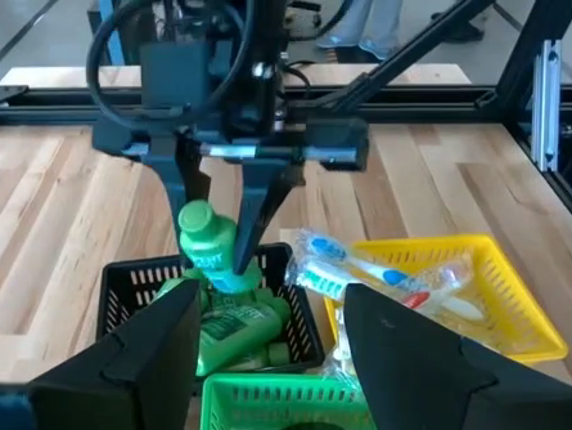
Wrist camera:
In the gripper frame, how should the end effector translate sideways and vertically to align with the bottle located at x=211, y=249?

Left by 1.0 in, down by 1.6 in

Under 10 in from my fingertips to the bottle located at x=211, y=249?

Yes

